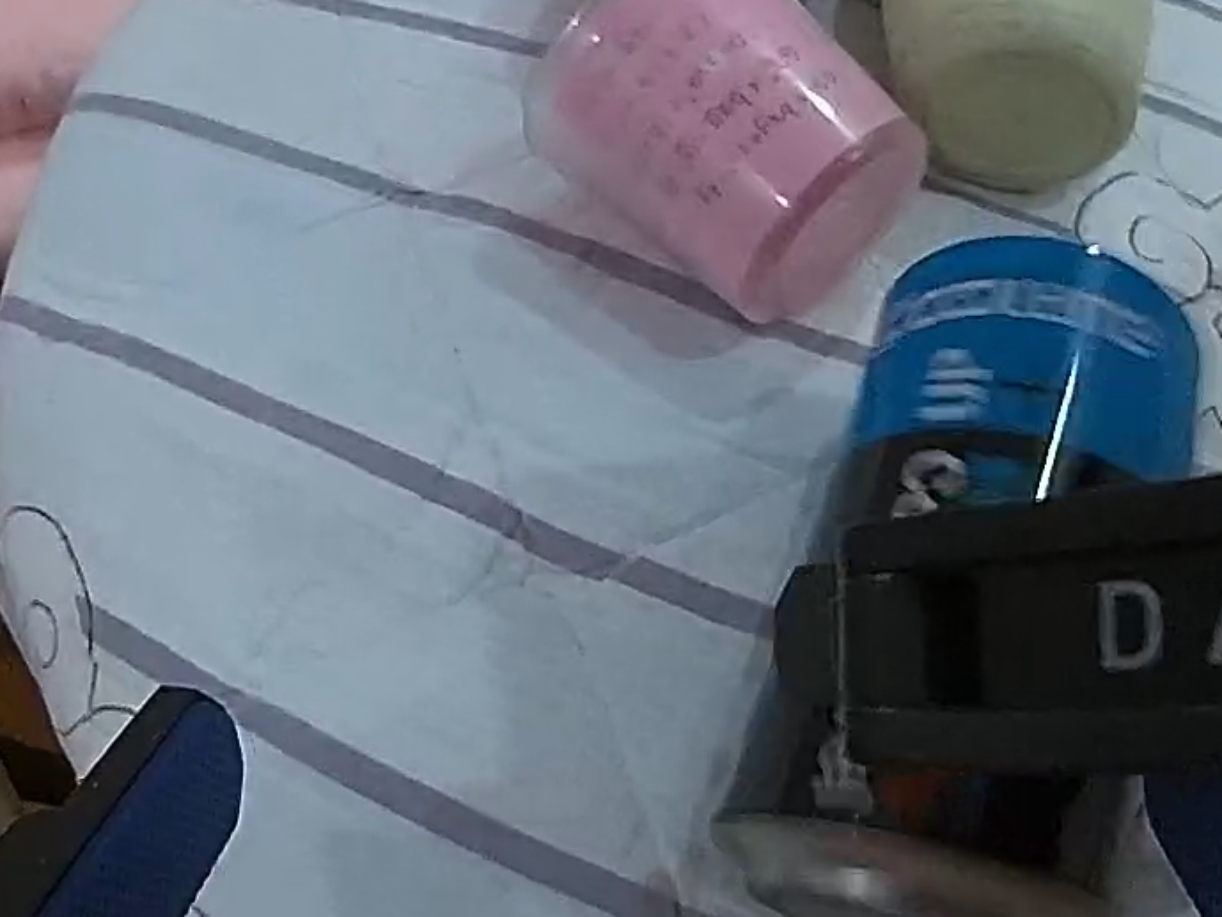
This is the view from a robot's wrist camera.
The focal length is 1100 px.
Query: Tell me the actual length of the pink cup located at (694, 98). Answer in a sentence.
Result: The estimate for the length of the pink cup located at (694, 98) is 81 mm.
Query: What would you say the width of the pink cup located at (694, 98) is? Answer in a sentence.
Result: To fit around the pink cup located at (694, 98), the fingers should spread 57 mm.
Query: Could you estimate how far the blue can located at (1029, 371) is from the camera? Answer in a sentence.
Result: The z-distance from the camera to the blue can located at (1029, 371) is 164 mm.
